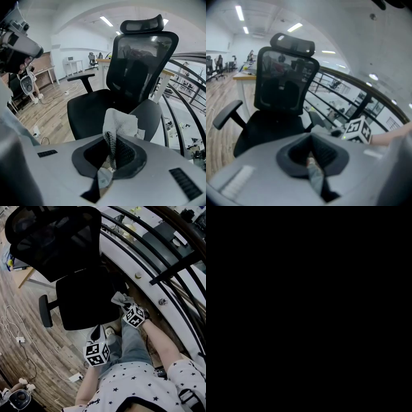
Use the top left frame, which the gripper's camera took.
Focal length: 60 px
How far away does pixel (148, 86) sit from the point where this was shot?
0.295m.
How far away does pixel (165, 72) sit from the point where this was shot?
0.322m.
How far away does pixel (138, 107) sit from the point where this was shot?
0.176m.
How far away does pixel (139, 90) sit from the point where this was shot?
0.354m.
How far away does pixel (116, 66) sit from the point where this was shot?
0.469m.
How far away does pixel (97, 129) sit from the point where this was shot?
0.321m.
